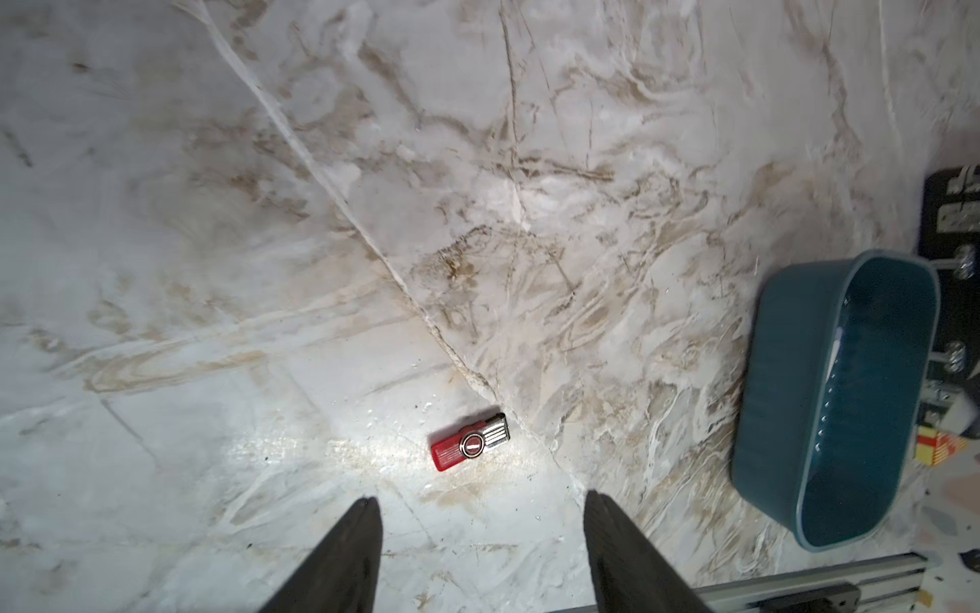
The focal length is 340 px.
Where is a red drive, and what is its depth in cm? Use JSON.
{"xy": [481, 435], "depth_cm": 23.1}
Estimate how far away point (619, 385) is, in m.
0.281
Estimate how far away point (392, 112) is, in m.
0.198
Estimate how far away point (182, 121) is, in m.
0.167
